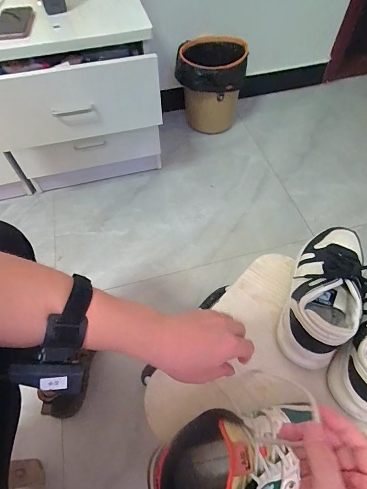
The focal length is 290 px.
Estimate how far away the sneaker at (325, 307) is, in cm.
49.6
